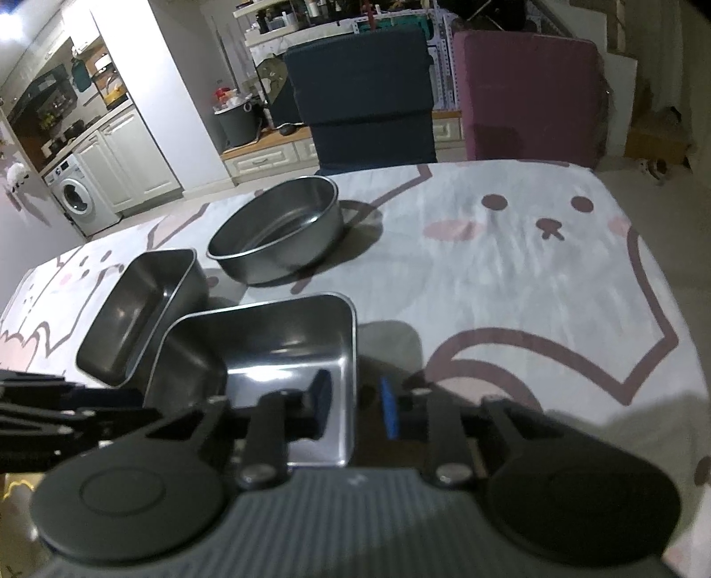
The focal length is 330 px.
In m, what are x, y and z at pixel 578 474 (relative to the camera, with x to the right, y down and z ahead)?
(0.044, 0.034, 0.048)

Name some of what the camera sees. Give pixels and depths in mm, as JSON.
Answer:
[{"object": "bench", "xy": [511, 276], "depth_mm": 222}, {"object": "smaller square dish", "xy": [262, 356], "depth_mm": 224}]

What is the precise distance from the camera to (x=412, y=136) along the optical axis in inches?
34.64

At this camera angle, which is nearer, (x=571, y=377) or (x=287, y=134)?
(x=571, y=377)

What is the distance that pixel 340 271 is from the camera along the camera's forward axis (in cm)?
26.4

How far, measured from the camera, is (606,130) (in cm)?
136.1

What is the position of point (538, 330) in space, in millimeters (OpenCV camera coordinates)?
(118, 18, 191)

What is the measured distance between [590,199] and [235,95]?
2085mm

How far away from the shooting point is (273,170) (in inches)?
78.68

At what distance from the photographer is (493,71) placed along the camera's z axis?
1.136 m

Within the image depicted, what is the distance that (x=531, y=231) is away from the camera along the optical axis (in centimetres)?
24.3

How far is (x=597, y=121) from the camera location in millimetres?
1234

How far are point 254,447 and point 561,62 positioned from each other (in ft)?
5.980

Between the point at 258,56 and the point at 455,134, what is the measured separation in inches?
48.60

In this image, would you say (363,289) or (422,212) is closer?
(363,289)

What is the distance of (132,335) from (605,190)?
1.624ft

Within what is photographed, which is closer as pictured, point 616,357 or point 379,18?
point 616,357

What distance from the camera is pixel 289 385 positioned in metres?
0.211
